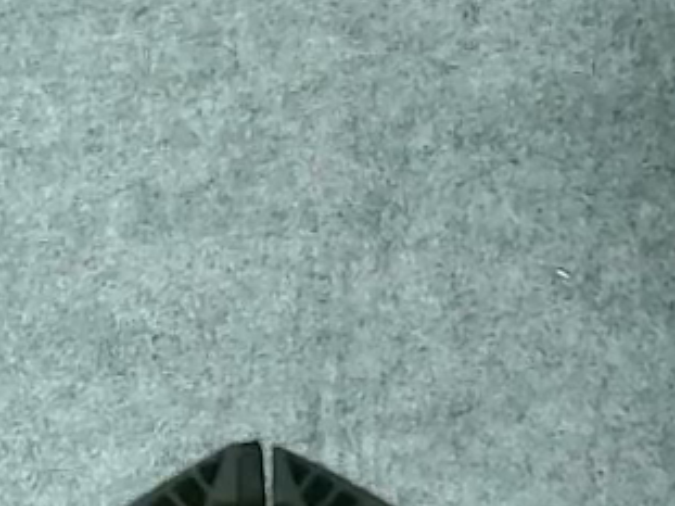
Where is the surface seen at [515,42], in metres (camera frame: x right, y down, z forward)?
(0.052, -0.061, 0.291)

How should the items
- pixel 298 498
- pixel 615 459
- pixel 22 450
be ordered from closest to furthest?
1. pixel 298 498
2. pixel 615 459
3. pixel 22 450

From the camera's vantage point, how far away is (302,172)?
0.298 meters

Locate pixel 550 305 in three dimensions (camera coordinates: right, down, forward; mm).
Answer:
(61, 15, 281)

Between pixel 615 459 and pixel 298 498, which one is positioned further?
pixel 615 459

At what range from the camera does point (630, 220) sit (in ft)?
0.916

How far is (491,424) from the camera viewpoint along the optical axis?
0.282 metres

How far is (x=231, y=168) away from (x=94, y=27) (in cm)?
6.6

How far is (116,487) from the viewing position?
0.987 ft

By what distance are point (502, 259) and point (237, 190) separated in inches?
3.27

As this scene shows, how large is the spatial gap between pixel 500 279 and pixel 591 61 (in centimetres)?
6.7

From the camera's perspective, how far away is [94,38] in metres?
0.317

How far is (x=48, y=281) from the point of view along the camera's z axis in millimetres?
312

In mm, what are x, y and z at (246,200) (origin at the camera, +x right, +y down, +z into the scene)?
(-28, -16, 301)

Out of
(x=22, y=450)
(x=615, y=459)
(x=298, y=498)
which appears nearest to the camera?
(x=298, y=498)

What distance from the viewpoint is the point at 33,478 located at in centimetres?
30.7

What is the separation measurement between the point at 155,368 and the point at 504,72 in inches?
5.43

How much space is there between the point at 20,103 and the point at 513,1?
0.158 meters

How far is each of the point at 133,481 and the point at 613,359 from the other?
0.149m

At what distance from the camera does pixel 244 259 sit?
0.300m

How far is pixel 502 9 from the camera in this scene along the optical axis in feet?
0.958

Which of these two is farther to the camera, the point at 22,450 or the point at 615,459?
the point at 22,450
